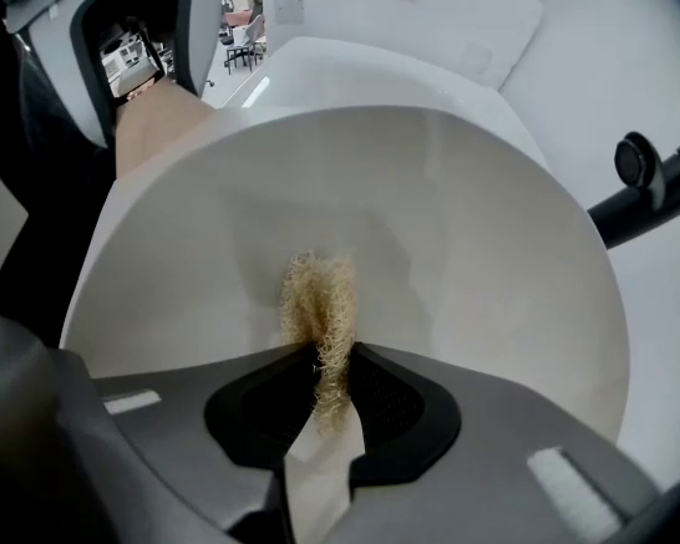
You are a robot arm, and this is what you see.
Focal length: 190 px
The spot at pixel (379, 280) is how far from the camera?
(A) 7.0 cm (B) 13.0 cm
Answer: B
Which one is closer up, the spot at pixel (395, 288) or the spot at pixel (402, 85)?
(A) the spot at pixel (402, 85) (B) the spot at pixel (395, 288)
Answer: B
is the spot at pixel (390, 334) closer than 5.1 cm to the camera
(A) Yes (B) No
Answer: B
Does the spot at pixel (173, 344) fall at a range of less than 5 cm from the camera?
(A) No (B) Yes
Answer: A
